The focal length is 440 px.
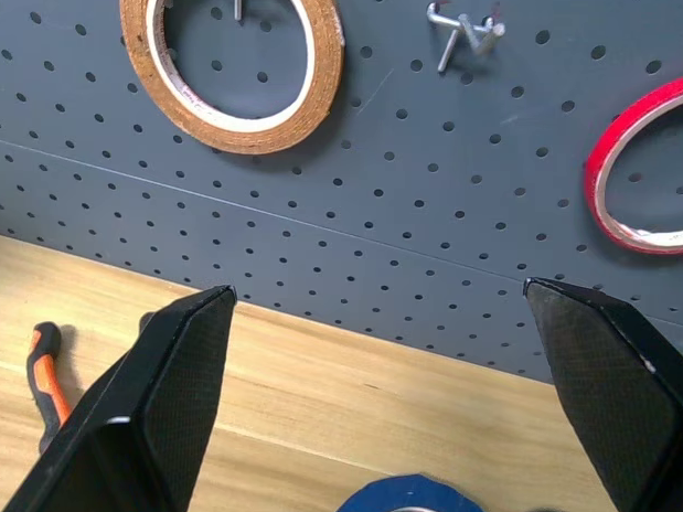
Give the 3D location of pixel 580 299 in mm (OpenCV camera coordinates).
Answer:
(47, 9, 85)

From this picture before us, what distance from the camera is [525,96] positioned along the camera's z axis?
0.208m

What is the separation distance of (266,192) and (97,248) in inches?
6.71

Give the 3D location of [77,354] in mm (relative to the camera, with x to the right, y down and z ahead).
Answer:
(-182, 68, 293)

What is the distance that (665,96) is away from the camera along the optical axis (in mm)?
194

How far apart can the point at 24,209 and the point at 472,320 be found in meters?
0.361

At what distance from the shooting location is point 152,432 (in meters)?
0.062

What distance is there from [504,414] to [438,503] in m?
0.094

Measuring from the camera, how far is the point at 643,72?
0.637 ft

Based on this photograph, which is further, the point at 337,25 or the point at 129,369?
the point at 337,25

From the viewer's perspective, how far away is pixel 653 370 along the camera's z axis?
6.5 centimetres

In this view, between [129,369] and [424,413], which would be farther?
[424,413]

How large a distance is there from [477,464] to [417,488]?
0.055m

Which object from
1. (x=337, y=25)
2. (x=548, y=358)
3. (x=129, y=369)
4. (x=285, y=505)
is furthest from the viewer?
(x=285, y=505)

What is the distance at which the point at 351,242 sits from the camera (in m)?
0.300

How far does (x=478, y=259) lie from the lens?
290mm

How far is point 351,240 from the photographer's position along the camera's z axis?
0.299 metres

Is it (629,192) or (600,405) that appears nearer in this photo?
(600,405)

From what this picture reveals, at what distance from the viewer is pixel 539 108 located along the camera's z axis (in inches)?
8.33

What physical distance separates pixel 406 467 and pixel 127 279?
0.237 meters

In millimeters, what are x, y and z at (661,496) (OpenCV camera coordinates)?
(47, 35, 63)

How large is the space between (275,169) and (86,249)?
0.651 ft

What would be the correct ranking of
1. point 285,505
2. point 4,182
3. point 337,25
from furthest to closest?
point 4,182 > point 285,505 > point 337,25
